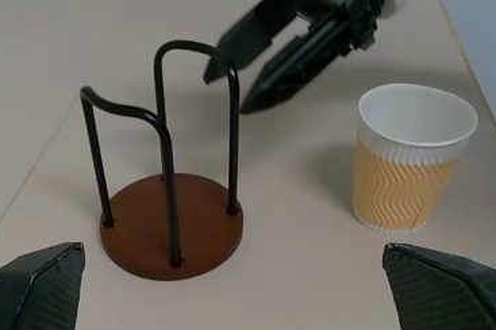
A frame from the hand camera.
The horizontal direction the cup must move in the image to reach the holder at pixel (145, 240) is left.
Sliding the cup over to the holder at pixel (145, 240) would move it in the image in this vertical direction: down.
